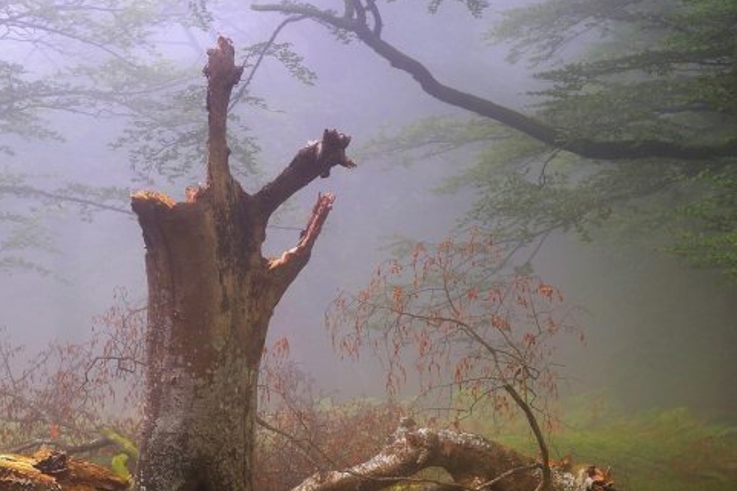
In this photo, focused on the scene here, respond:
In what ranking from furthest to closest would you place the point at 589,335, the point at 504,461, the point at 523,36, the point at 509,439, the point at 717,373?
1. the point at 589,335
2. the point at 717,373
3. the point at 523,36
4. the point at 509,439
5. the point at 504,461

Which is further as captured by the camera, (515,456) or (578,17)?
(578,17)

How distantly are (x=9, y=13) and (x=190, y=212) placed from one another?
1431 centimetres

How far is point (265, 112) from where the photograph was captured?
144 ft

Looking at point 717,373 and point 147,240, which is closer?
point 147,240

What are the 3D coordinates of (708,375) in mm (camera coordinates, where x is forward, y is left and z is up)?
(26724, -11102, -4294)

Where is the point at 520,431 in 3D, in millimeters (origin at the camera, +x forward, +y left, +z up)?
(18776, -3564, -4425)

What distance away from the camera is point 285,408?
13088mm

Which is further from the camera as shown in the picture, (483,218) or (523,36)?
(523,36)

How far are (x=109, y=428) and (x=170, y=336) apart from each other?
580 centimetres

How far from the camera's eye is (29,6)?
18.0m

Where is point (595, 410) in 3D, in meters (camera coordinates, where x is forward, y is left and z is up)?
(21.86, -6.14, -4.52)

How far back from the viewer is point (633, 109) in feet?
45.3

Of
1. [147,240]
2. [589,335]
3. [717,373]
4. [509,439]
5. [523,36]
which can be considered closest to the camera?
[147,240]

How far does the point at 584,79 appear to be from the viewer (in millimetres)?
12995

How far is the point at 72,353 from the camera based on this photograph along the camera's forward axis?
11757 mm

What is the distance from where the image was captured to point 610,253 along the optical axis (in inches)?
1115

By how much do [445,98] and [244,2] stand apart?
3439 centimetres

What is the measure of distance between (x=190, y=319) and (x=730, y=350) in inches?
775

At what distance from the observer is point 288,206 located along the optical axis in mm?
23198

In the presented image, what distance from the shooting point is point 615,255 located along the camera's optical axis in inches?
1067

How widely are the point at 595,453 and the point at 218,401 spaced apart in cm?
1112

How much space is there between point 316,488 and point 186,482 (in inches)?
103
